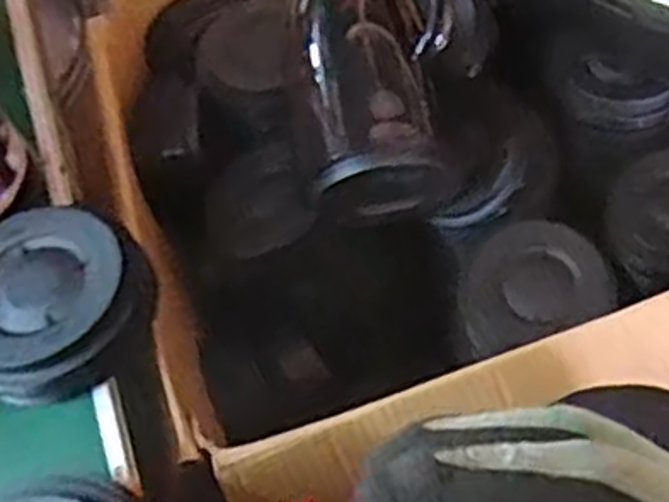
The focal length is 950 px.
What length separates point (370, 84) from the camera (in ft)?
2.352

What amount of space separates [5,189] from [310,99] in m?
0.211

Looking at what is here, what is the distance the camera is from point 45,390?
0.665 metres

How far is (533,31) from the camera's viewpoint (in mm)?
779

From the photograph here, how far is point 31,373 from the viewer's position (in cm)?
63.9

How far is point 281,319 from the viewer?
0.826m

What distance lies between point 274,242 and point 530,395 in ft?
0.853

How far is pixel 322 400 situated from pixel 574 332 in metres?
0.259

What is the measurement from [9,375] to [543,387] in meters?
0.333

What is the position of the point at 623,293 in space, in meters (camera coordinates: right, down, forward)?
(0.232, 0.036, 0.739)

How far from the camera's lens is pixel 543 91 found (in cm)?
78.5

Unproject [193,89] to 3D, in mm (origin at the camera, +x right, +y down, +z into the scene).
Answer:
(-114, -138, 843)

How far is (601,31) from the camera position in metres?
0.769

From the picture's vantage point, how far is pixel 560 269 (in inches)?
29.17

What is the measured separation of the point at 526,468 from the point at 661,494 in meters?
0.035

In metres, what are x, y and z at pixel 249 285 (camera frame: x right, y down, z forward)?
(-0.064, 0.027, 0.821)

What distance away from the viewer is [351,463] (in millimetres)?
654
